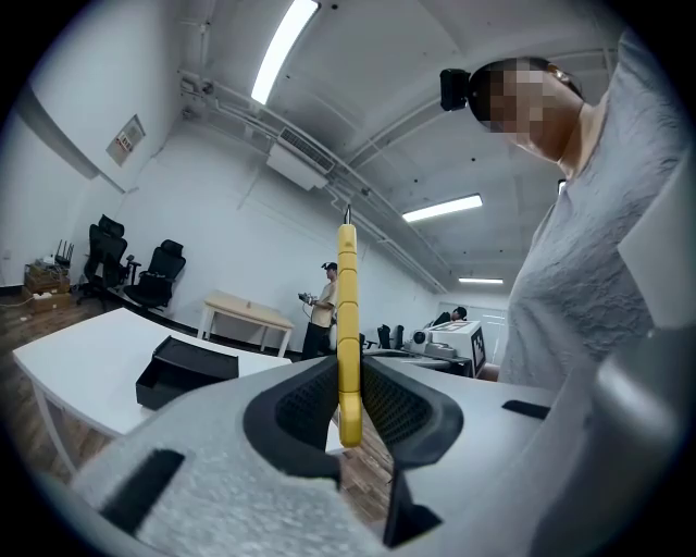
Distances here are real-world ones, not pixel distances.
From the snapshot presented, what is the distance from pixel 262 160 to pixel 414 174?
2530 mm

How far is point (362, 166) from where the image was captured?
255.3 centimetres

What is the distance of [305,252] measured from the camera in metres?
2.76

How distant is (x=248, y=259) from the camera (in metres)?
2.24

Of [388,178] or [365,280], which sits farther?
[365,280]

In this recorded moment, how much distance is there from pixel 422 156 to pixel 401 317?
12.590 feet

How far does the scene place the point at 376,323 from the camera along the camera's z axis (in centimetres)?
385.1

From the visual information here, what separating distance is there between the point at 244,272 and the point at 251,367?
2045 mm

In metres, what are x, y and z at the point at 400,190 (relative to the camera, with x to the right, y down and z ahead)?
(0.997, -1.654, 2.872)

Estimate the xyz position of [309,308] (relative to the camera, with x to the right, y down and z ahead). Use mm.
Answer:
(-691, 554, 2823)

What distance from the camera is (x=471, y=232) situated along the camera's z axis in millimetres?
3234

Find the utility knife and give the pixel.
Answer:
[346,325]

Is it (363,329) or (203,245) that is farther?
(363,329)

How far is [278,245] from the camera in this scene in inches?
98.02

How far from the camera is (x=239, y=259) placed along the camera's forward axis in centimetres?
216.6

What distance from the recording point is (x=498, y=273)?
394.7 cm

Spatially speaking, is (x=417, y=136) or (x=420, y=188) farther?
(x=420, y=188)

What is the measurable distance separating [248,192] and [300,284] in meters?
1.71
